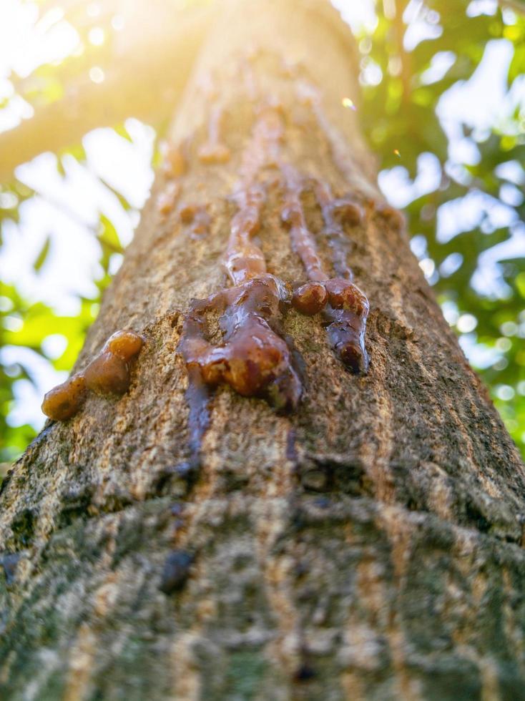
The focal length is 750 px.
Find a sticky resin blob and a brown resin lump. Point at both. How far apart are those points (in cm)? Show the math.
Sticky resin blob: pixel (96, 377), depth ≈ 24.5 cm
Brown resin lump: pixel (244, 342), depth ≈ 22.3 cm
Gap in the image plane ≈ 5.0 cm
Depth gap = 24.5 - 22.3 = 2.2 cm
Straight-line distance = √(gap in the image plane² + depth gap²) = √(5.0² + 2.2²) = 5.5 cm
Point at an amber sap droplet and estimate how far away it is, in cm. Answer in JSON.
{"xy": [107, 374], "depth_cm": 24.4}
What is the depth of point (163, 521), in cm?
20.1
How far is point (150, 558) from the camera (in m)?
0.196
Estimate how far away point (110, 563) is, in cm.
19.9
